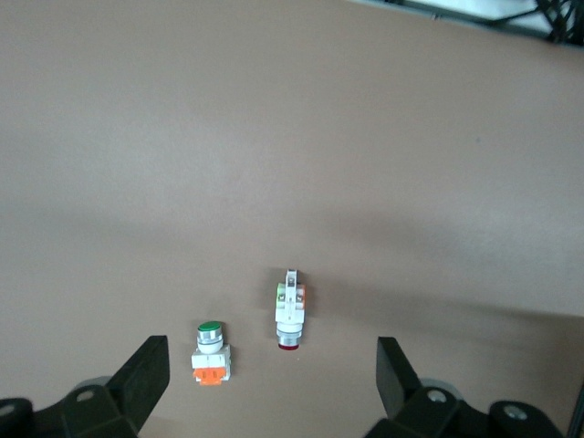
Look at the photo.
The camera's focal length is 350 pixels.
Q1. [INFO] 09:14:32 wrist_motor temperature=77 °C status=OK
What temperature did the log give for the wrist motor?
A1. The log gave the wrist motor temperature as 77 °C.

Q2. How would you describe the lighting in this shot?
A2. Soft and rather dim, with blurry shadows

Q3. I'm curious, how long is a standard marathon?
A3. About 42.2 kilometres

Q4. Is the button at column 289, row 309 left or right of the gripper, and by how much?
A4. Roughly 0.2 in right.

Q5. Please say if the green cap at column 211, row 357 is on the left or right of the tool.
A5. Should be left.

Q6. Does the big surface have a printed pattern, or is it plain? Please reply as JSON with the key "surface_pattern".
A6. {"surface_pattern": "plain"}

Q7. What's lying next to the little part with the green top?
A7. Another small white part, with a dark red end, is lying next to it.

